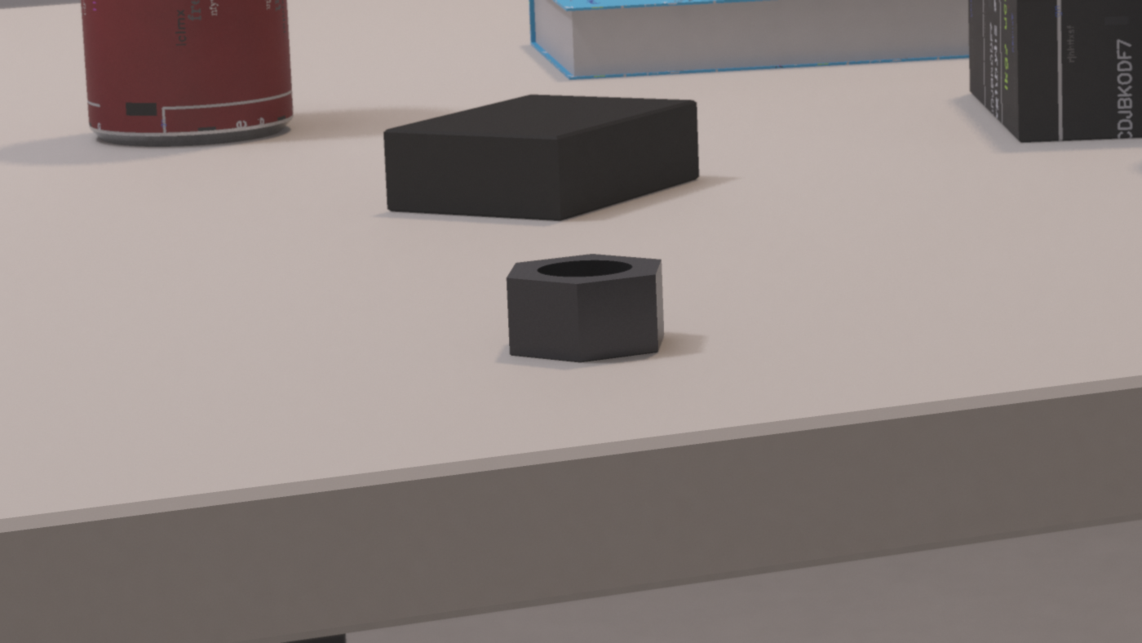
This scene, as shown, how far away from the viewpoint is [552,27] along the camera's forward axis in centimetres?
127.5

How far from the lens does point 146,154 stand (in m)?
1.070

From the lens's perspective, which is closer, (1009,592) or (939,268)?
(939,268)

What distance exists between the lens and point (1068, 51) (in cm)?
101.2

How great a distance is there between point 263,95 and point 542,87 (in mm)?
140

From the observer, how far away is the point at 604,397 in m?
0.689

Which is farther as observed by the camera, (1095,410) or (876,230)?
(876,230)

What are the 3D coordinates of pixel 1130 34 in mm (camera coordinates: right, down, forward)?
(165, -85, 1012)

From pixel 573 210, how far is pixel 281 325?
0.152 metres

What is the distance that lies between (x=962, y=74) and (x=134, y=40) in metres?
0.295

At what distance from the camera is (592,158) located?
0.921 m

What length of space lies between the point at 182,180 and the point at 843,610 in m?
2.585

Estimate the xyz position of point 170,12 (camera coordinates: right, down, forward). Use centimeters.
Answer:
(-12.6, -9.7, 107.3)

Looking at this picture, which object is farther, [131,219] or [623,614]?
[623,614]

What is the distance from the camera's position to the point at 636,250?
861 millimetres

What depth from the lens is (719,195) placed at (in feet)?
3.092

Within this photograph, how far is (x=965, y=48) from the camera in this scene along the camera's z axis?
1.234 meters

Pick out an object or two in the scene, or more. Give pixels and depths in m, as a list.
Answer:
- box (541, 157): 0.908 m
